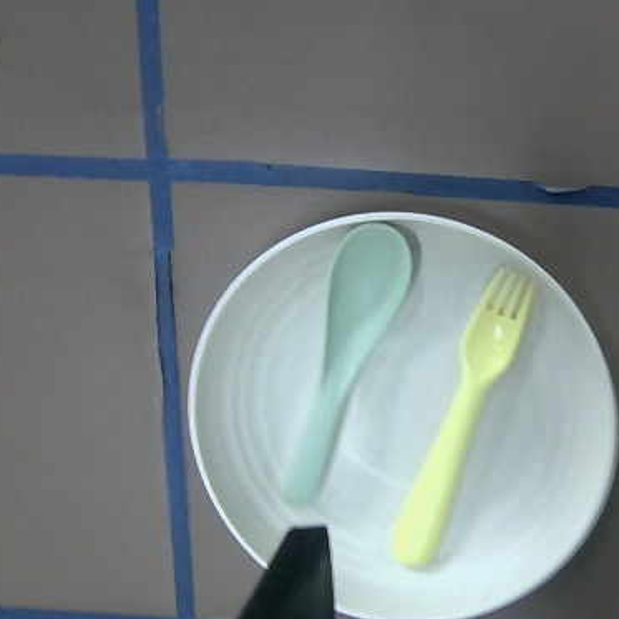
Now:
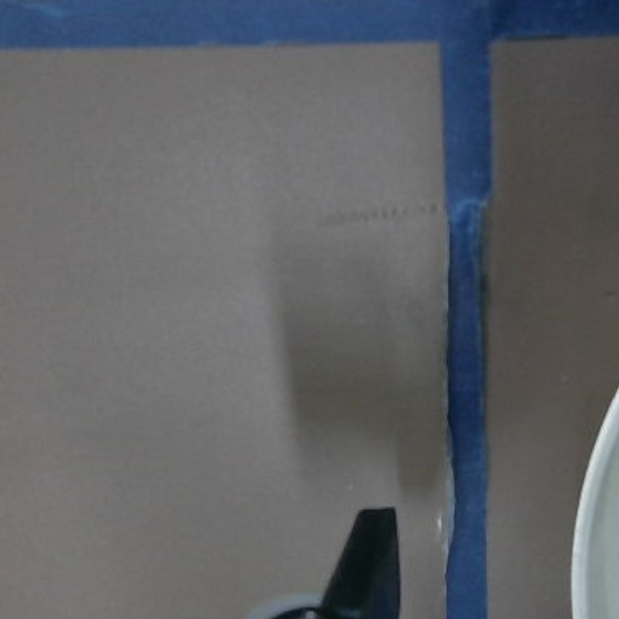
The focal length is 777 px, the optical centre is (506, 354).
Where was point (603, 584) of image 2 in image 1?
[210, 425]
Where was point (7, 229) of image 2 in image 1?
out of view
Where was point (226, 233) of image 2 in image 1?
[57, 255]
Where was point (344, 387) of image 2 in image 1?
[109, 329]
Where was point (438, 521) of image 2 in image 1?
[155, 397]
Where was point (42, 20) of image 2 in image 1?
out of view
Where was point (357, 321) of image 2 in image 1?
[115, 298]
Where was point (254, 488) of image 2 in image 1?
[69, 373]
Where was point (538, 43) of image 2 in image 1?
[191, 184]
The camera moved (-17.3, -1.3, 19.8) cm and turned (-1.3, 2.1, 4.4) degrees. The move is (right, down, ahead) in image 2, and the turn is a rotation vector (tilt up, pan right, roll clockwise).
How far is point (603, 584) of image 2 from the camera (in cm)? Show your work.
In image 1: (210, 425)
Lens distortion: small
With the camera's turn undone = (210, 425) rotated by (1.3, -2.1, -4.4) degrees = (183, 432)
Parallax in x = 183 − 603 = -420 px
Pixels from centre = 183 − 506 = -323 px
Depth = (focal length × move right − pixels from centre × move ahead) ÷ parallax = (777 × (-17.3) − (-323) × 19.8) ÷ (-420) = (-13442.1 − (-6395.4)) ÷ (-420) = -7046.7 ÷ (-420) = 16.8 cm
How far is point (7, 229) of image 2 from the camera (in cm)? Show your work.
In image 1: out of view, so can't triangulate
Depth ≈ 16.0 cm
